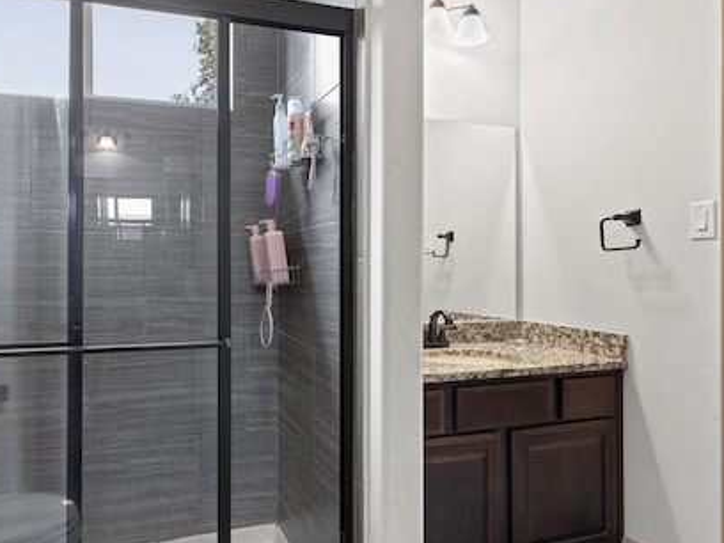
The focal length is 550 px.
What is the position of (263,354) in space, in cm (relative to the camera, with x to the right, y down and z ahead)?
(-44, 36, 237)

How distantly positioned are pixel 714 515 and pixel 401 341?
4.28 ft

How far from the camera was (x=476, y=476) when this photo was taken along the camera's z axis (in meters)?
2.04

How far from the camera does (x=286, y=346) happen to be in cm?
226

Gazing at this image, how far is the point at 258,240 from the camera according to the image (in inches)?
87.4

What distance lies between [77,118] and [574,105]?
2089mm

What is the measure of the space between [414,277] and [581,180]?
1.36m

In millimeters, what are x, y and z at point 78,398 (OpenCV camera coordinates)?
(-1035, 465, 1887)

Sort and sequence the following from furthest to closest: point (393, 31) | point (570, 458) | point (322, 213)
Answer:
point (570, 458) → point (322, 213) → point (393, 31)

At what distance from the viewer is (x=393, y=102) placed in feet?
5.06

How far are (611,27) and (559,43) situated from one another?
10.6 inches

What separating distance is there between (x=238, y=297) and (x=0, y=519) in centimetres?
116

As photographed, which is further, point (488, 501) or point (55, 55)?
point (488, 501)

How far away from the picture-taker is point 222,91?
1.62 m

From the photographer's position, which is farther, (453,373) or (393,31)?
(453,373)

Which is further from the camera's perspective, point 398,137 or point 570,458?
point 570,458

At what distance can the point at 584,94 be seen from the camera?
2553 millimetres

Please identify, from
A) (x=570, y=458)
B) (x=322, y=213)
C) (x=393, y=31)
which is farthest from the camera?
(x=570, y=458)

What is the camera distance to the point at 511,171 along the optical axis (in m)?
2.90

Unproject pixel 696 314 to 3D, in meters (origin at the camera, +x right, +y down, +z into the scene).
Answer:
(1.15, 0.15, 2.09)

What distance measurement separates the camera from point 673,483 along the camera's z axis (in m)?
2.15

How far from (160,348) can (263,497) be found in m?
0.95

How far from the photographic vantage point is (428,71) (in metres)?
2.68
